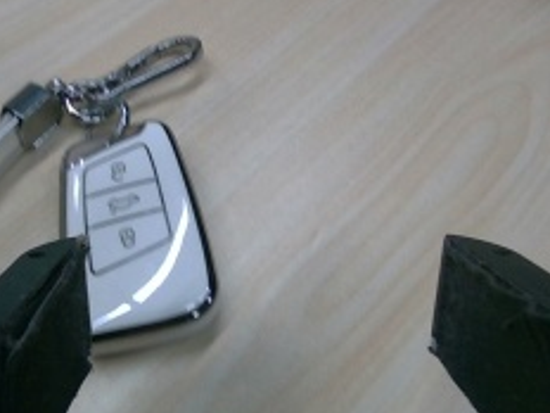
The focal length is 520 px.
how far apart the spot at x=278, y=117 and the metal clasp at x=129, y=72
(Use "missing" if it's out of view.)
It comes to 0.056 meters.
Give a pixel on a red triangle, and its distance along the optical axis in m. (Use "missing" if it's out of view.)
missing
